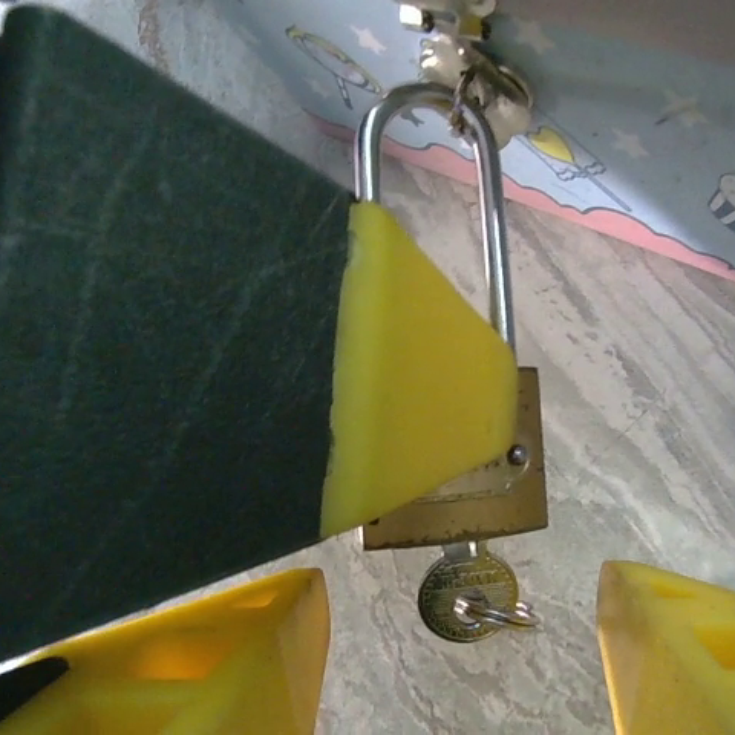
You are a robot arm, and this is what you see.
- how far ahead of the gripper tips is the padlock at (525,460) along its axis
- 0.7 centimetres more.
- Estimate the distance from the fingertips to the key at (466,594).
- Close to 0.1 centimetres.
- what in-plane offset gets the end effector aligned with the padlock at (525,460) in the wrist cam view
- Just 1.0 centimetres right and 2.0 centimetres up.
